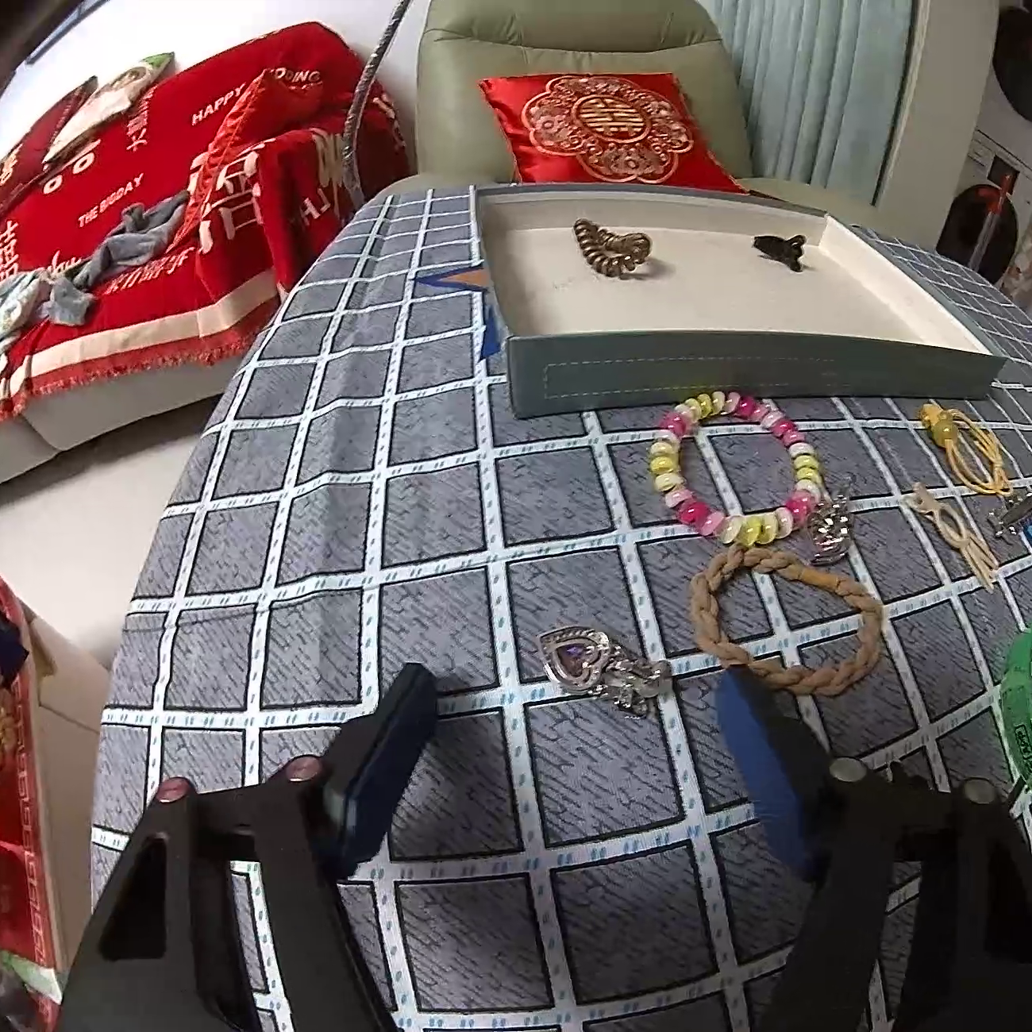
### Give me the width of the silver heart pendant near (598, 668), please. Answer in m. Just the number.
0.016

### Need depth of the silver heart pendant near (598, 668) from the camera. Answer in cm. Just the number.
12.4

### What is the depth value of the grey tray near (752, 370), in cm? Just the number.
17.8

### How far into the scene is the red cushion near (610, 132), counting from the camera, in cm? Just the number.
63.6

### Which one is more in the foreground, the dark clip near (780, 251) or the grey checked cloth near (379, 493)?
grey checked cloth

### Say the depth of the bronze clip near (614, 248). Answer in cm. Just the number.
23.6

